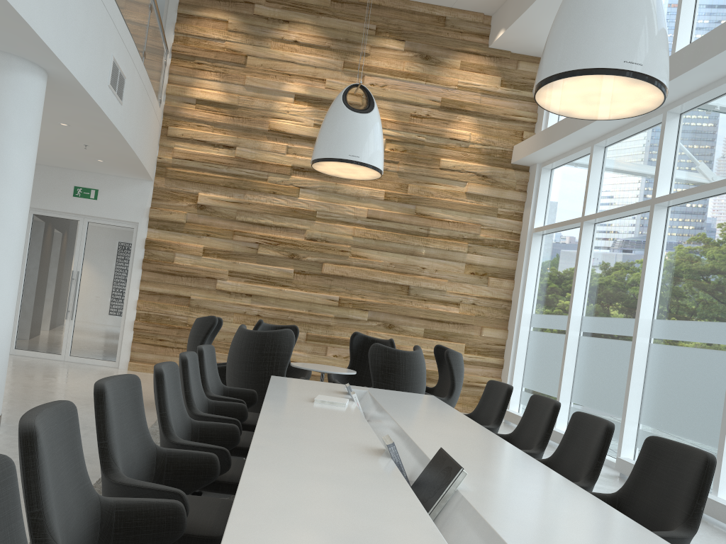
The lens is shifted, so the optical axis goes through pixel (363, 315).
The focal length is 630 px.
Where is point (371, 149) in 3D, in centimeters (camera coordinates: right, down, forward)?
(9, -191, 724)

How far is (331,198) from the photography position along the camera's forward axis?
1043 centimetres

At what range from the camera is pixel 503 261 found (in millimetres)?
10650

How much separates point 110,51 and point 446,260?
6.02 m

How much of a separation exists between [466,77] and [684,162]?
14.9 feet

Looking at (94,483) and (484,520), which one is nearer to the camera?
(484,520)

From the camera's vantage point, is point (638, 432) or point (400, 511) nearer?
point (400, 511)

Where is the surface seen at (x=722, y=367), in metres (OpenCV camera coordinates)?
(3.49, 0.50, 6.10)

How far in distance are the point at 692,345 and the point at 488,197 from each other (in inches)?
191

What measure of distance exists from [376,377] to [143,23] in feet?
17.9

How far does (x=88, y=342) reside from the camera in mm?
10277

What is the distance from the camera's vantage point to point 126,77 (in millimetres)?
7182

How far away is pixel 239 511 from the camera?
1900 mm

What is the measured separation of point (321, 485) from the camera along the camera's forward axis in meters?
2.31

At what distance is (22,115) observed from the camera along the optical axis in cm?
519

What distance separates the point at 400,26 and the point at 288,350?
6862 mm

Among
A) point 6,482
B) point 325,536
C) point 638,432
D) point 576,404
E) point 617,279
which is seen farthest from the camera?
point 576,404

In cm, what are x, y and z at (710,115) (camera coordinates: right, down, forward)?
(375, -217, 679)

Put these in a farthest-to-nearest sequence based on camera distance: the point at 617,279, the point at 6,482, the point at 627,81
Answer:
1. the point at 617,279
2. the point at 627,81
3. the point at 6,482

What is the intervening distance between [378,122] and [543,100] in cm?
319

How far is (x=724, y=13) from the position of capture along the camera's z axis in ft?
22.3

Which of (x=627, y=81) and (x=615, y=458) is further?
(x=615, y=458)

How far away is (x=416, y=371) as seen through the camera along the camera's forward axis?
20.6 ft
